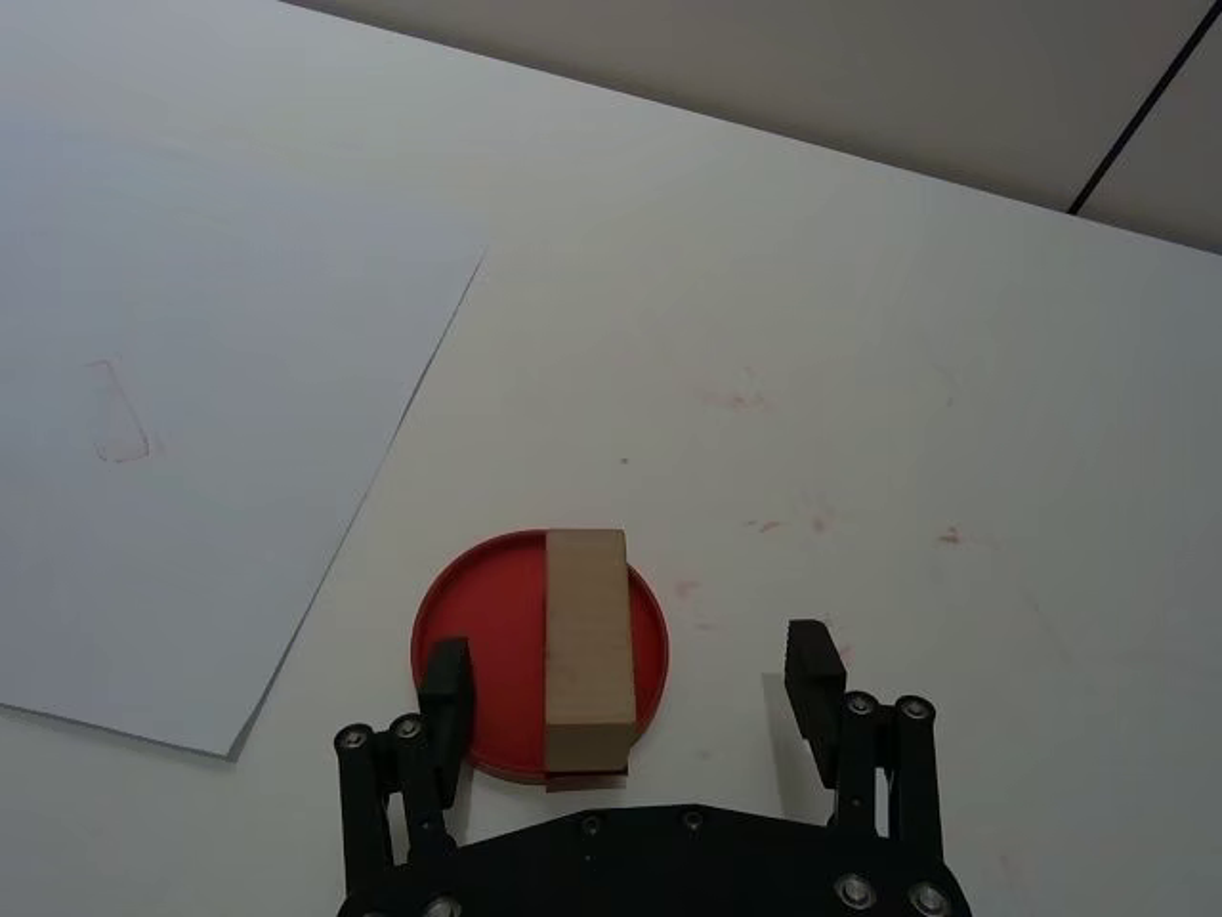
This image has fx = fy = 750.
Any idea how wide the stamp is? Reply in plain English.
About 1.9 cm.
Give the depth of the stamp relative to the camera. Reply in plain English.
The stamp sits about 16.7 cm away.
In the real world, how long is the stamp? Reply in plain English.
Looks like 5.6 cm.
